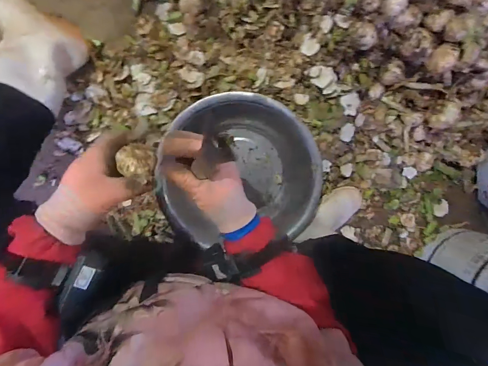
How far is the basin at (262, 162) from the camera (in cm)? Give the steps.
Edge pixels: (154, 171), (322, 171)
True size ≈ 34.0 cm
Size in the image = 322 − 154 = 168 px
Focal length ≈ 300 px
Distance = focal length × true size ÷ size in the image = 300 × 34.0 ÷ 168 = 60.7 cm
